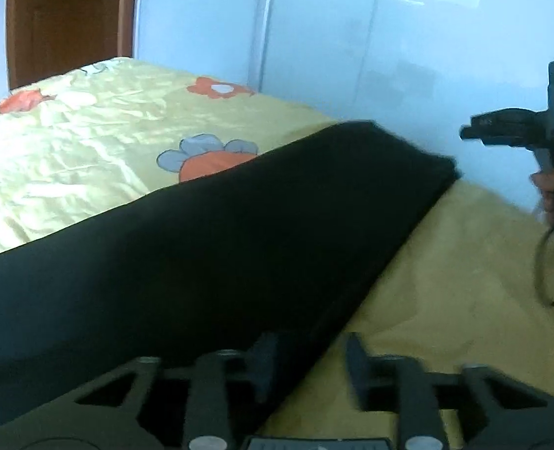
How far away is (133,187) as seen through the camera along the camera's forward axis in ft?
0.880

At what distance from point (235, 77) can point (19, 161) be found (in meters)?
0.707

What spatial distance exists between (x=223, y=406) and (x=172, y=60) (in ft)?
4.066

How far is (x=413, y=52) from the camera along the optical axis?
0.589 metres

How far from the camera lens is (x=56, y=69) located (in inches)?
73.23

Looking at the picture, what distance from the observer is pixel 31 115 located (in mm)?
396

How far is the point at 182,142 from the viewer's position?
13.40 inches

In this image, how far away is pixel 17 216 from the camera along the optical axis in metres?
0.229

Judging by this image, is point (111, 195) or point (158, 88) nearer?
point (111, 195)

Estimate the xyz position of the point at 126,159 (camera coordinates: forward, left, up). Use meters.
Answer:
(0.304, 0.134, 0.059)

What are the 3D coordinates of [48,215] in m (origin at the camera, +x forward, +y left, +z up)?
(0.233, 0.170, 0.010)

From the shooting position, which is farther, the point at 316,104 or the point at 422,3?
the point at 316,104

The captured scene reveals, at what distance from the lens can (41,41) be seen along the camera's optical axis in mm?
1674

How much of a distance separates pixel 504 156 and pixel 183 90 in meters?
0.542

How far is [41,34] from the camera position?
1650 mm

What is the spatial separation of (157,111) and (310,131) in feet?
0.601

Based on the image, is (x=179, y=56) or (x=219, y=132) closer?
(x=219, y=132)
